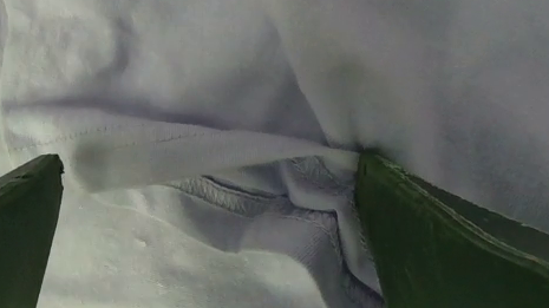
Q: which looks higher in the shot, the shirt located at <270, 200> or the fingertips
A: the fingertips
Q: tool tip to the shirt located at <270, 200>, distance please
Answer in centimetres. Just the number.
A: 2.4
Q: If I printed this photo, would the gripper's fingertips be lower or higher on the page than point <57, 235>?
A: higher
